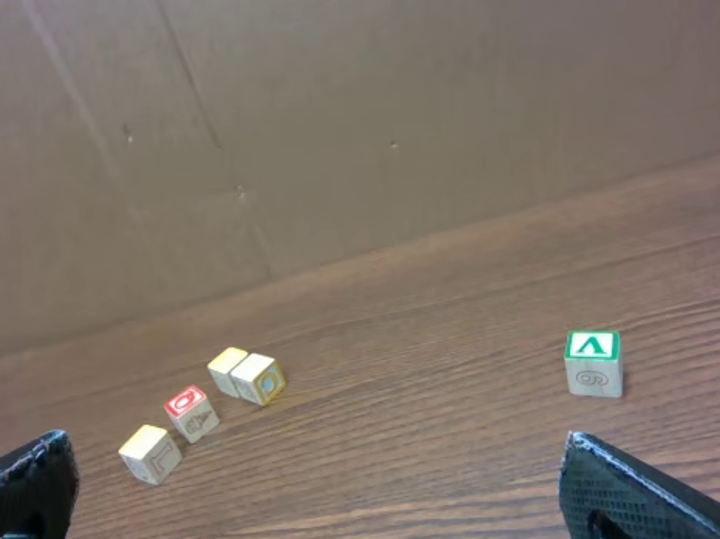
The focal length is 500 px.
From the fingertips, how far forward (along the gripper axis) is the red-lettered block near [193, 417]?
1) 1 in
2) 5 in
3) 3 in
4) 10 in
4
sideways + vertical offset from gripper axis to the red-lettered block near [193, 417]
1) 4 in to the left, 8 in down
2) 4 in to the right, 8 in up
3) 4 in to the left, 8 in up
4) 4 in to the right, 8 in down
1
